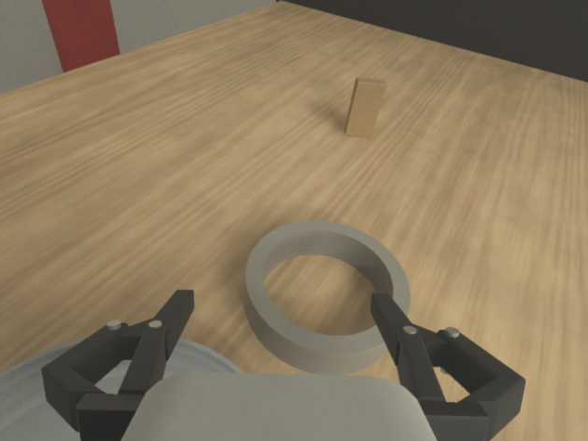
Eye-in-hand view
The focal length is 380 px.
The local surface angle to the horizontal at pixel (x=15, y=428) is 0 deg.
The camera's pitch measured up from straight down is 47 deg.
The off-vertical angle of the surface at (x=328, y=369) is 0 deg.
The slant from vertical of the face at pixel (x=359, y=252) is 0 deg.
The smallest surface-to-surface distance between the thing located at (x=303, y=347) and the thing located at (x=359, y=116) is 156 millimeters.
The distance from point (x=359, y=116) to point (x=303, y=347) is 254 millimeters.
